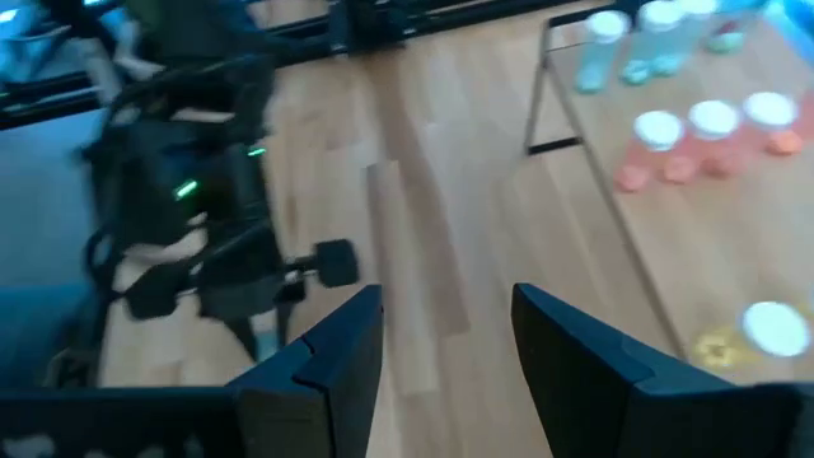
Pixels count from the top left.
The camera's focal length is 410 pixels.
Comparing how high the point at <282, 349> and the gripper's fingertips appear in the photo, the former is lower.
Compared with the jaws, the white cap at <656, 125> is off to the right.
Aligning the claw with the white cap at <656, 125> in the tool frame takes 14.0 cm right and 2.7 cm up.
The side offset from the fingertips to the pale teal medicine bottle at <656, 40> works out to 17.5 cm right.
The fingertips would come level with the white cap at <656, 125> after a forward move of 16.8 cm.
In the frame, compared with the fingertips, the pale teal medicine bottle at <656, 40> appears higher.
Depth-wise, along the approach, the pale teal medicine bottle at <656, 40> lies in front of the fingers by 25.2 cm.
